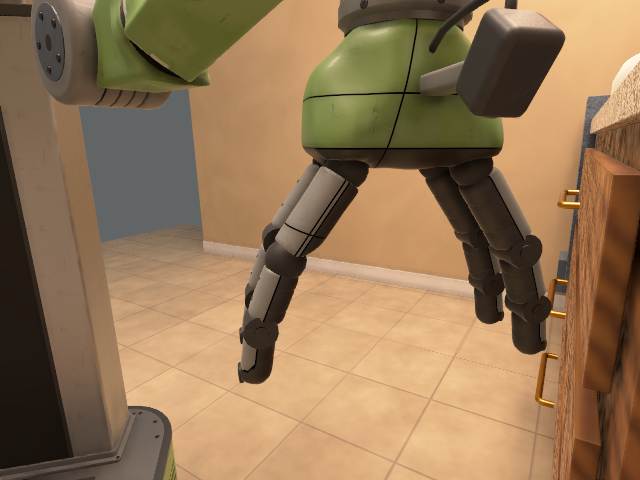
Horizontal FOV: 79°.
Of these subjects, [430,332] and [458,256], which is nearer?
[430,332]

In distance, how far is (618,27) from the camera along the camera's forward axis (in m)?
1.524

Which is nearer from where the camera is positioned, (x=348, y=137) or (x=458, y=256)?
(x=348, y=137)

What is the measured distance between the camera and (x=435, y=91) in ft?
0.471

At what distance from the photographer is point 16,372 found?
0.645 metres

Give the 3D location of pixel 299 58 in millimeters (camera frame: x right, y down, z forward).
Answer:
(-123, -1086, 2317)

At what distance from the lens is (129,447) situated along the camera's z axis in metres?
0.743

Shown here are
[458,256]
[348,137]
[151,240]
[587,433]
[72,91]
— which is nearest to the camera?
[348,137]

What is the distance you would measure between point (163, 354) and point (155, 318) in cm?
39.3

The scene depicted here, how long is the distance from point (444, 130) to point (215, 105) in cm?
287.0

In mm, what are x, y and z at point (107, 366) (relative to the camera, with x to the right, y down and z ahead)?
(-390, 232, 711)

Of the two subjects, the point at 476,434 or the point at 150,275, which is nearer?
the point at 476,434

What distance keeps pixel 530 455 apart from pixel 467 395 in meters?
0.264

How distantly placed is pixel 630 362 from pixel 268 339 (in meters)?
0.347

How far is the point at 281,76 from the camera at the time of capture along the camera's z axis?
94.94 inches

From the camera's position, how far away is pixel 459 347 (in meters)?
1.561

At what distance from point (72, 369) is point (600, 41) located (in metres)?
2.067

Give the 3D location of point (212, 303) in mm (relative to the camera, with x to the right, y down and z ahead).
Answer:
(-578, 342, 2082)

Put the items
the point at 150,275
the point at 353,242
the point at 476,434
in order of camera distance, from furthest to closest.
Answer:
the point at 150,275
the point at 353,242
the point at 476,434

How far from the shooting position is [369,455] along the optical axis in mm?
1030

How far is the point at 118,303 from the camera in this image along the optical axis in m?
2.120

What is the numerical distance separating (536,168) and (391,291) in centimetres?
94.5

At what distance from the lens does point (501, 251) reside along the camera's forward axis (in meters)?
0.195
